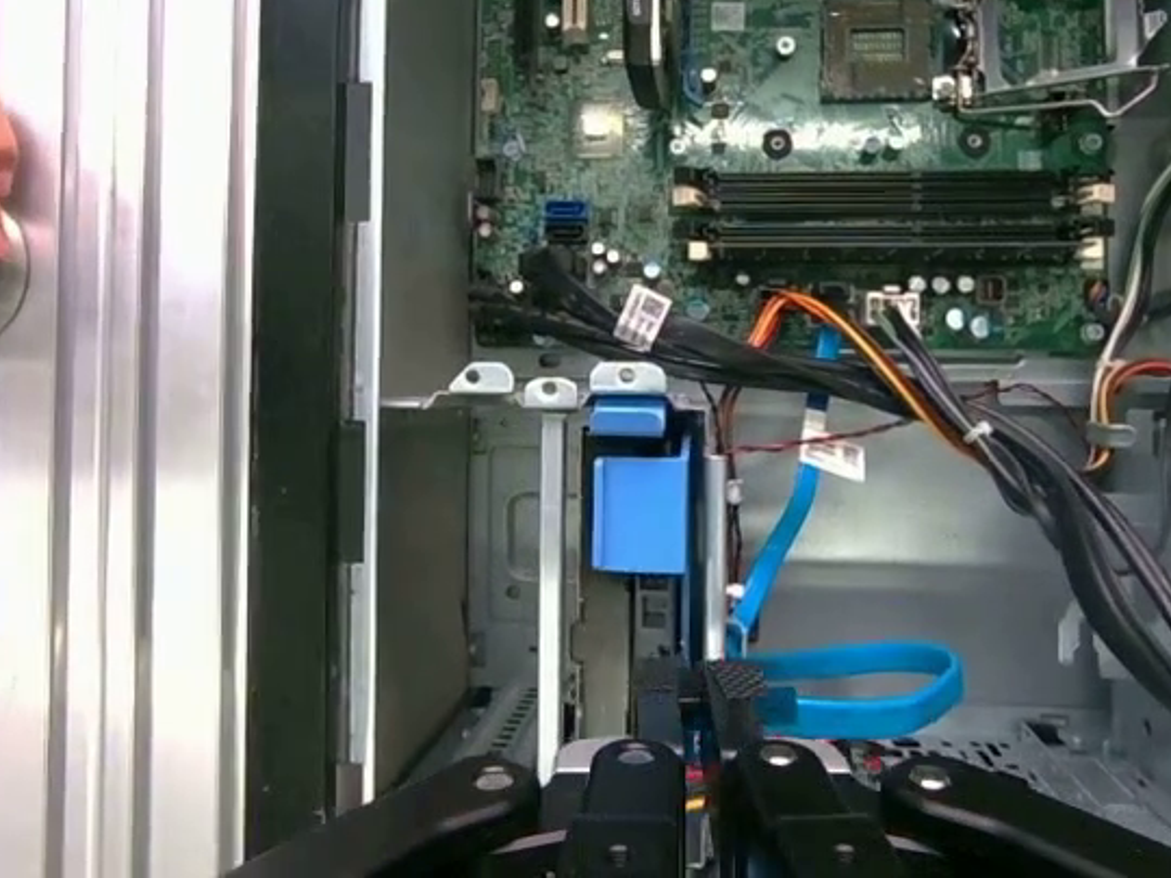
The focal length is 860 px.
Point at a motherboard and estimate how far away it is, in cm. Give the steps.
Location: (779, 59)
Edge pixels: (479, 78), (1101, 97)
Size in pixels = √((1101 − 479)² + (97 − 78)²) = 622 px
Actual size ≈ 23.6 cm
Distance = focal length × actual size / size in pixels = 860 × 23.6 / 622 = 32.6 cm
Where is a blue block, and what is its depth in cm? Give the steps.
Location: (638, 493)
Edge pixels: (640, 458), (640, 573)
Size in pixels = 573 − 458 = 115 px
Actual size ≈ 2.6 cm
Distance = focal length × actual size / size in pixels = 860 × 2.6 / 115 = 19.4 cm
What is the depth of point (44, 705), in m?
0.375
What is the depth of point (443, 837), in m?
0.097
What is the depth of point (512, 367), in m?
0.347
